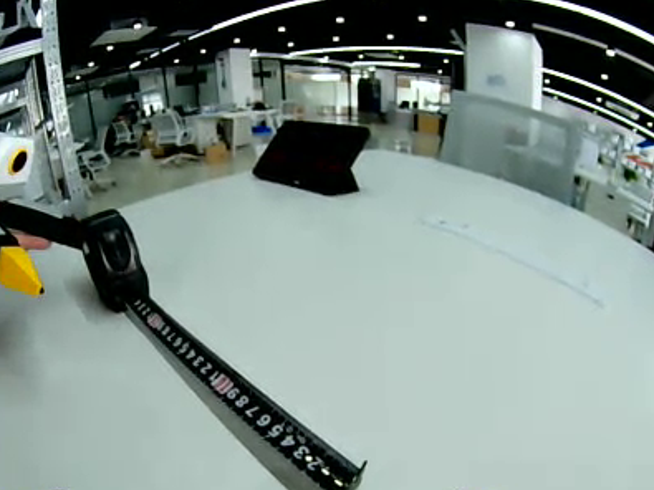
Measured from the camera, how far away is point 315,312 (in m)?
0.28

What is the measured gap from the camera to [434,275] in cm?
35.4

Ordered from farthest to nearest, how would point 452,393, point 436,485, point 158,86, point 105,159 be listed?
1. point 158,86
2. point 105,159
3. point 452,393
4. point 436,485

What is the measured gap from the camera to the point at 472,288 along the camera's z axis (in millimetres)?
336

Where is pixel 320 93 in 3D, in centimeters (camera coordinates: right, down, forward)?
(-1.1, -251.3, 542.3)

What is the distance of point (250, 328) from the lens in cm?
26.2

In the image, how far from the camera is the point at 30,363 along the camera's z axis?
20.4 centimetres

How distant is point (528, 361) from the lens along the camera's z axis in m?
0.24

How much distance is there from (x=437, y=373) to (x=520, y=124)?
42.98 inches

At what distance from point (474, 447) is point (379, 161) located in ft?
2.60

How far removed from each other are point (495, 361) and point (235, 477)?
20.5 cm

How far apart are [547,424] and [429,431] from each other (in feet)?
0.31

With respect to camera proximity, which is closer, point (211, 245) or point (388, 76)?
point (211, 245)

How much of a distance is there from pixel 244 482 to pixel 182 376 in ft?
0.30

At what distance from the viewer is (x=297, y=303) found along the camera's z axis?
0.970ft

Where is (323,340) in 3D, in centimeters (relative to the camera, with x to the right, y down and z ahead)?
(-0.2, 7.0, 25.3)

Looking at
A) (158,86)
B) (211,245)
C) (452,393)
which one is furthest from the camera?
(158,86)

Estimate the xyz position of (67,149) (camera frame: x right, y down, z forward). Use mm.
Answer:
(-723, -329, 798)

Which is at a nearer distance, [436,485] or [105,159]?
[436,485]

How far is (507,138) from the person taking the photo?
1.03 meters

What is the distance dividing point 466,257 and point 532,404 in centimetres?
22.0

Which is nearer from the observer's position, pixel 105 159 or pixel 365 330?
pixel 365 330

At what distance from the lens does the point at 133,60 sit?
4.53 meters
